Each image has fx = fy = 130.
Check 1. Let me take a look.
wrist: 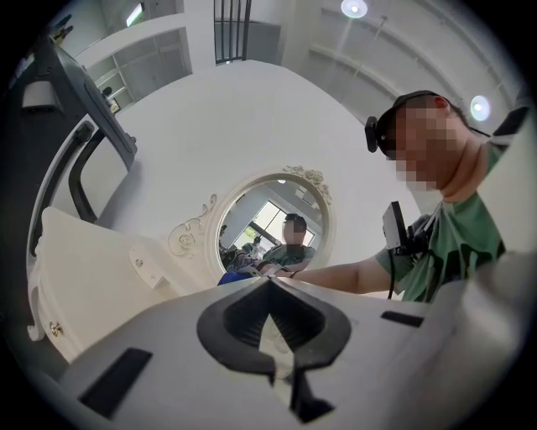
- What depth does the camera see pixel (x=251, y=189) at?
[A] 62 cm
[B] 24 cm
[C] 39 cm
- A
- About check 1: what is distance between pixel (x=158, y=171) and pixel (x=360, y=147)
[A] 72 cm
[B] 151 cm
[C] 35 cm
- B
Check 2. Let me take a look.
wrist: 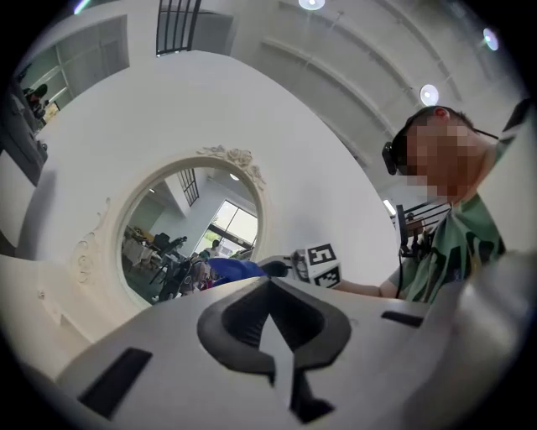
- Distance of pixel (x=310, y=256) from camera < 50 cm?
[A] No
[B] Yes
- B
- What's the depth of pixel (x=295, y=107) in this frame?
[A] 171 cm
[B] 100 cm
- B
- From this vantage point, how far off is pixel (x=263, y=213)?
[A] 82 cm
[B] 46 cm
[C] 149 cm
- B
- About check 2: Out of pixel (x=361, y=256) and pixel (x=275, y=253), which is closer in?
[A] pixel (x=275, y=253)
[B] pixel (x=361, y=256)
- A
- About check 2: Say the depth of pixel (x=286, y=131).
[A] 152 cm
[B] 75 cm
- B
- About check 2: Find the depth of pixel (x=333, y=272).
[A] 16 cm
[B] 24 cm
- B
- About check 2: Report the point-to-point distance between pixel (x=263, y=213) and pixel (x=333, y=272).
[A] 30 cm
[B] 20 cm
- A
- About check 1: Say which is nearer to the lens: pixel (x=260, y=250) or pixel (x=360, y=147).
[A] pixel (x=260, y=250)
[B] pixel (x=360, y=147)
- A
